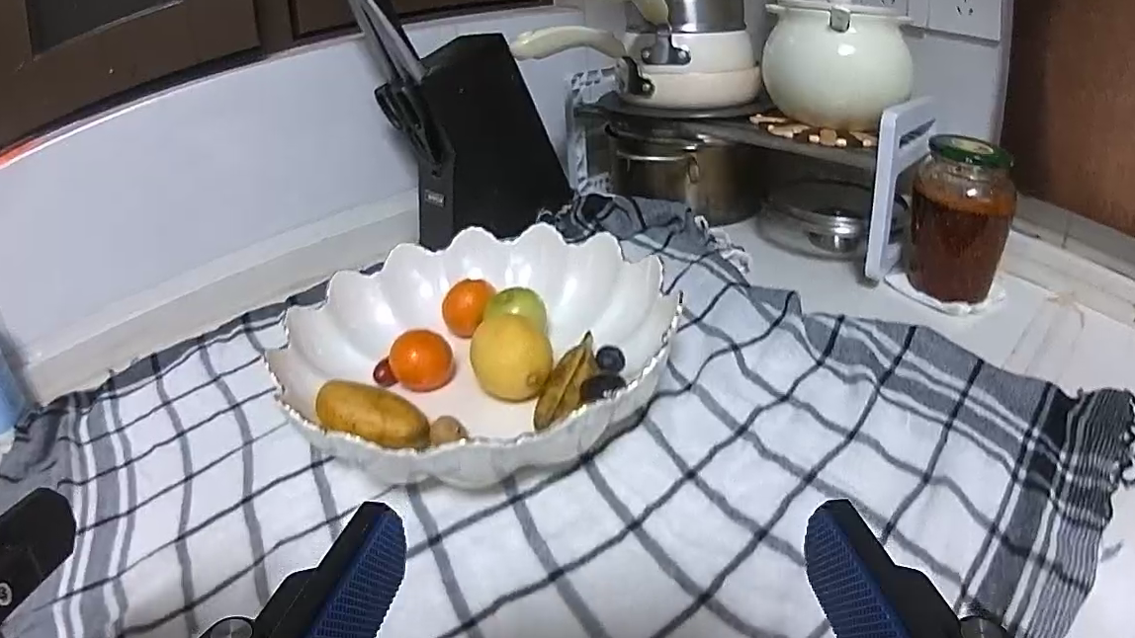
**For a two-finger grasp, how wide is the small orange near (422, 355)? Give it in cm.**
4.5 cm

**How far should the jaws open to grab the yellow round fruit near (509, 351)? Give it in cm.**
5.6 cm

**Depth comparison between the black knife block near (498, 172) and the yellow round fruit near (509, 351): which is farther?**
the black knife block

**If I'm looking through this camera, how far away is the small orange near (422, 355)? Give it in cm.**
40.7 cm

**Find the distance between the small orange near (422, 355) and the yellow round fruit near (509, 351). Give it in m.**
0.068 m

